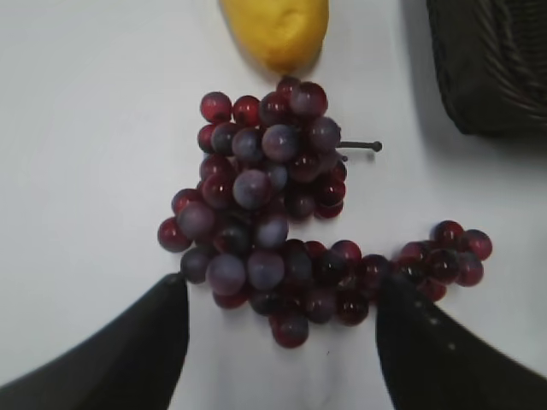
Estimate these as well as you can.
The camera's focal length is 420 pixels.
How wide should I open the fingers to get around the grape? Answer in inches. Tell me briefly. The estimated width of the grape is 0.6 inches.
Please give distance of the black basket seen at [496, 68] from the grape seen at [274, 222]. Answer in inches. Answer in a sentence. The estimated distance from the grape to the black basket is 4.6 inches.
